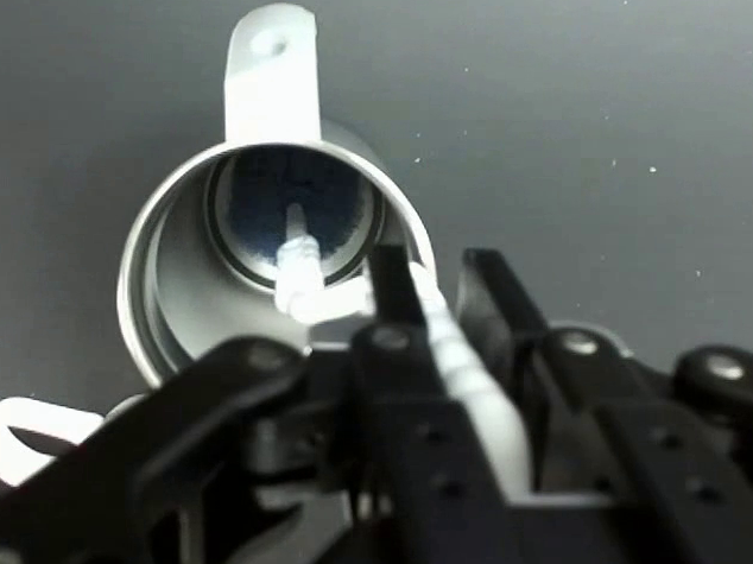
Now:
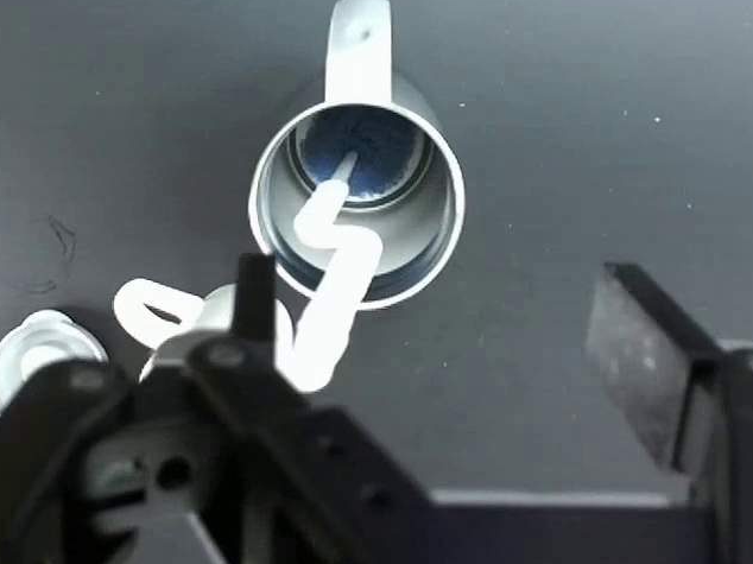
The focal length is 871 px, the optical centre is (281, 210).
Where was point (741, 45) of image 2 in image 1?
[745, 77]
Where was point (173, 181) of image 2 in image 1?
[65, 266]
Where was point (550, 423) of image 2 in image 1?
hidden
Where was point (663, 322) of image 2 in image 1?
on the gripper
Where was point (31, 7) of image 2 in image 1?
out of view
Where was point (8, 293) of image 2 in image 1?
out of view
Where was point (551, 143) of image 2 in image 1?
[527, 202]
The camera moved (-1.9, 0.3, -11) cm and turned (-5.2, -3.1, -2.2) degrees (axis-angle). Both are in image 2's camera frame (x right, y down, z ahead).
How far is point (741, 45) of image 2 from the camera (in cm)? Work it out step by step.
In image 1: (745, 77)
Lens distortion: small
Without the rotation = (745, 77) rotated by (5.2, 3.1, 2.2) degrees = (823, 9)
Parallax in x = 823 - 741 = 82 px
Pixels from centre = 823 - 281 = 542 px
Depth = (focal length * move right - pixels from centre * move ahead) / parallax = (871 * (-1.9) - 542 * (-11)) / 82 = (-1654.9 - (-5962)) / 82 = 4307.1 / 82 = 52.5 cm
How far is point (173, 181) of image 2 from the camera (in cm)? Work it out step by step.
In image 1: (65, 266)
Lens distortion: small
Without the rotation = (65, 266) rotated by (5.2, 3.1, 2.2) degrees = (114, 179)
Parallax in x = 114 - 173 = -59 px
Pixels from centre = 114 - 281 = -167 px
Depth = (focal length * move right - pixels from centre * move ahead) / parallax = (871 * (-1.9) - (-167) * (-11)) / (-59) = (-1654.9 - 1837) / (-59) = -3491.9 / (-59) = 59.2 cm
